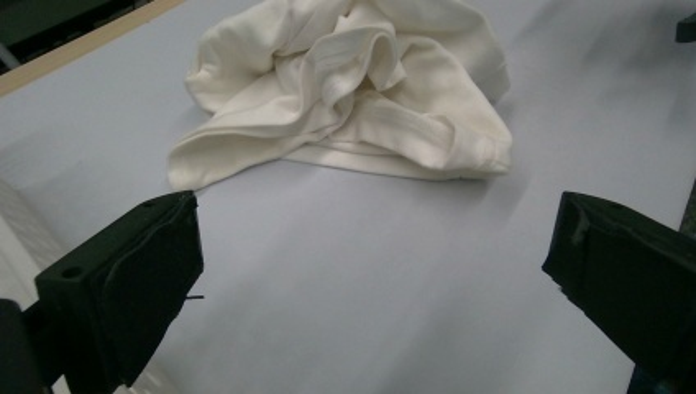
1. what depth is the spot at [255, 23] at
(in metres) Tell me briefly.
Along the camera's viewing axis, the spot at [255, 23] is 0.223 m out.
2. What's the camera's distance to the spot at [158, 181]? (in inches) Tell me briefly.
The spot at [158, 181] has a depth from the camera of 9.6 in.
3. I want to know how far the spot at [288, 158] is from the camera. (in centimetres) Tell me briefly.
The estimated depth of the spot at [288, 158] from the camera is 24.4 cm.
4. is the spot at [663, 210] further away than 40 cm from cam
no
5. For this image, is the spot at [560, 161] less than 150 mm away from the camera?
no
